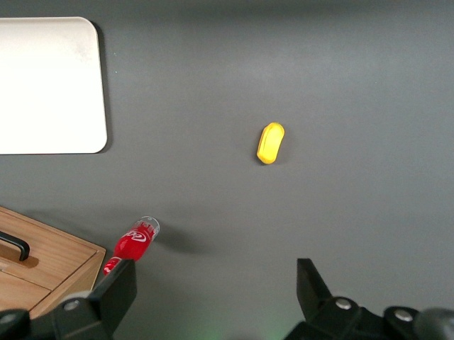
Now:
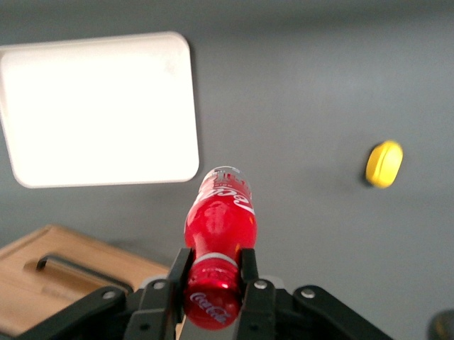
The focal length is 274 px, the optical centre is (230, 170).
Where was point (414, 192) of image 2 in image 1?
[302, 171]
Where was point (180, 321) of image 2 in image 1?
on the gripper
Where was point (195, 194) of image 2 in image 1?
[104, 167]
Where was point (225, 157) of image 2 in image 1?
[130, 133]
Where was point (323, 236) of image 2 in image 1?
[222, 210]
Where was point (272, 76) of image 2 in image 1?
[170, 61]
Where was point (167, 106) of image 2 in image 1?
[77, 84]
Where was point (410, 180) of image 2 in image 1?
[297, 159]
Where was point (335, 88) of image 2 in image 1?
[227, 74]
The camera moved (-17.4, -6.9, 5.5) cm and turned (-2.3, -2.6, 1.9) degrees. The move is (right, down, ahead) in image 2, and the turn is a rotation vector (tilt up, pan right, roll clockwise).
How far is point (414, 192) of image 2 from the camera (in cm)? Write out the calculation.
Same point in image 1: (302, 171)
Lens distortion: small
With the camera's turn undone = (302, 171) rotated by (2.3, 2.6, -1.9) degrees = (315, 157)
Parallax in x = 315 − 414 = -99 px
Pixels from centre = 315 − 230 = 85 px
Depth = (focal length × move right − pixels from centre × move ahead) / parallax = (274 × (-17.4) − 85 × 5.5) / (-99) = (-4767.6 − 467.5) / (-99) = -5235.1 / (-99) = 52.9 cm
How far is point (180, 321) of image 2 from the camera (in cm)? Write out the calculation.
Same point in image 1: it moves with the camera, so can't triangulate
Estimated depth ≈ 12.7 cm
